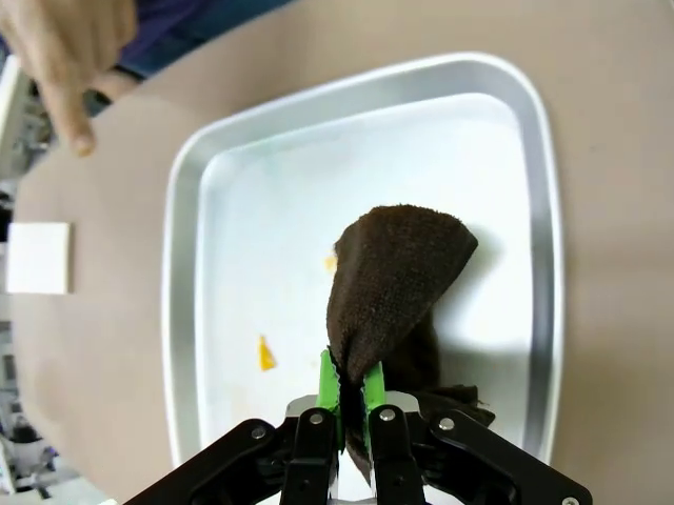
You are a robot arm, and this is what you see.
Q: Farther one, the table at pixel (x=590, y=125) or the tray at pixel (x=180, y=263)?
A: the tray
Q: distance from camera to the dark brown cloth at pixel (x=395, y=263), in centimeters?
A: 14 cm
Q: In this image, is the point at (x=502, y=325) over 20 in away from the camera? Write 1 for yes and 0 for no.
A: 0
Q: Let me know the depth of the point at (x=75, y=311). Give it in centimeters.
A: 47 cm
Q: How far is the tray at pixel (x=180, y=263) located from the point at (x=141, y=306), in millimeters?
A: 105 mm
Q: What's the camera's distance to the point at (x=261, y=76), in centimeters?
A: 31 cm
